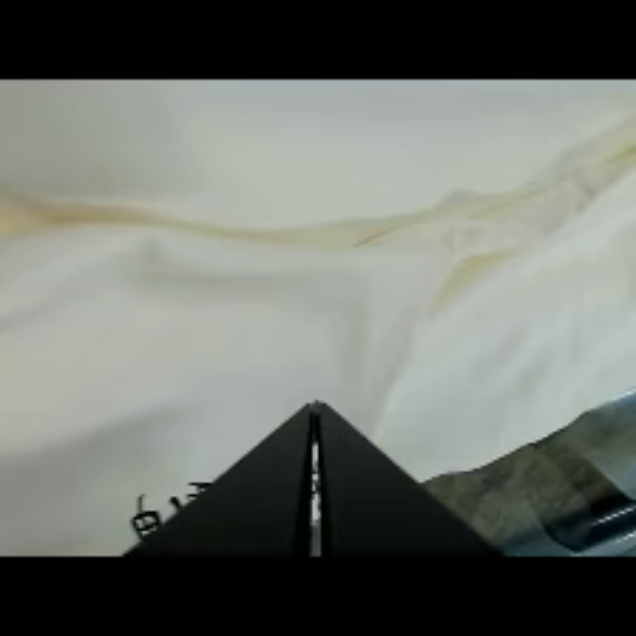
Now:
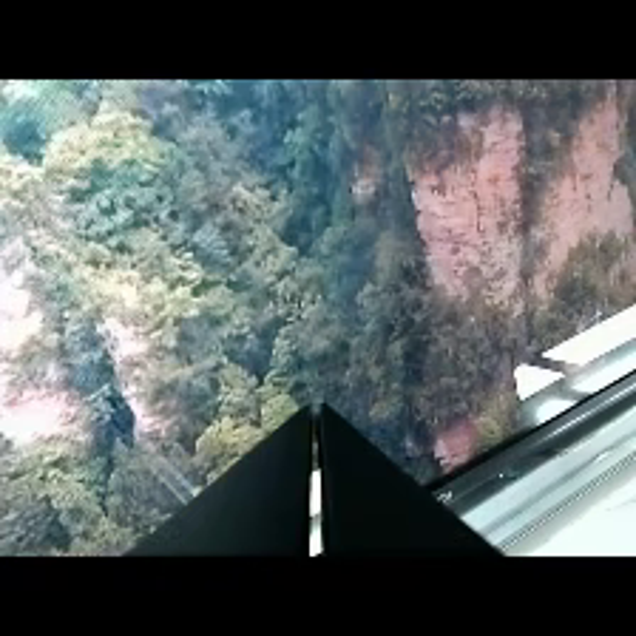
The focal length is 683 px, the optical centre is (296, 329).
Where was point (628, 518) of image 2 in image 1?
out of view
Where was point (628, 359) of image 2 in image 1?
out of view
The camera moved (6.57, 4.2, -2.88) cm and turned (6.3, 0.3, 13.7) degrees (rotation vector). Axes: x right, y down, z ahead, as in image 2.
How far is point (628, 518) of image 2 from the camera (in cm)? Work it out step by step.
Match in image 1: out of view, so can't triangulate
Depth by eye ≈ 49.2 cm
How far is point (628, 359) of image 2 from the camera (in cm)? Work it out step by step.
Match in image 1: out of view, so can't triangulate
Depth by eye ≈ 47.7 cm
